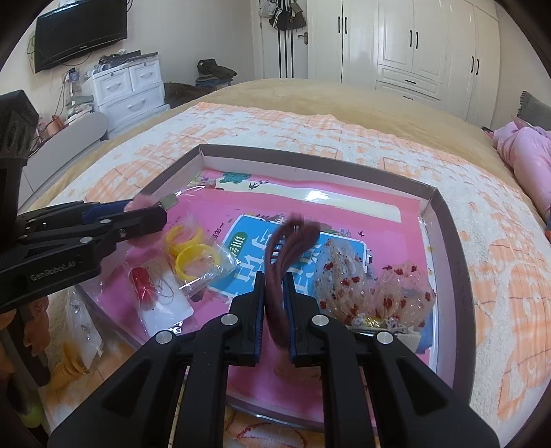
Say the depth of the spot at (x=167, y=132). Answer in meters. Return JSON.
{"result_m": 0.416}

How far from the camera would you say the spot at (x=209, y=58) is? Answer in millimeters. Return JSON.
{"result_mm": 1772}

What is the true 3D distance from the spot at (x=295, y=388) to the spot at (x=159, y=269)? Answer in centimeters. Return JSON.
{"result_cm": 13.4}

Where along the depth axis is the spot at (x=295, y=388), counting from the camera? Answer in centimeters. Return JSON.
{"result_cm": 10.0}

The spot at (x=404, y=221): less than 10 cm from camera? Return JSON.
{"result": false}

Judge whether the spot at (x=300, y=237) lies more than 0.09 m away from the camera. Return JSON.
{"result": true}

